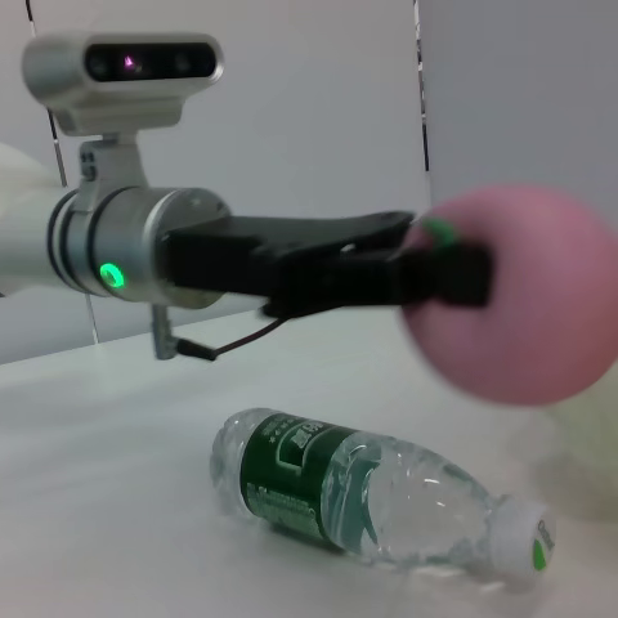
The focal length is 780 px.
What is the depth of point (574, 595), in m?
0.348
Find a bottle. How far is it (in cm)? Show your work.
Position in the image: (370, 495)
Edges: (212, 451), (553, 549)
Size in pixels = √((553 − 212)² + (549 − 451)²) = 355 px
Physical size ≈ 17.7 cm
Depth = focal length × physical size / size in pixels = 780 × 17.7 / 355 = 38.9 cm
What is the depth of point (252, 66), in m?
0.804
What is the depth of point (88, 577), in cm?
41.5
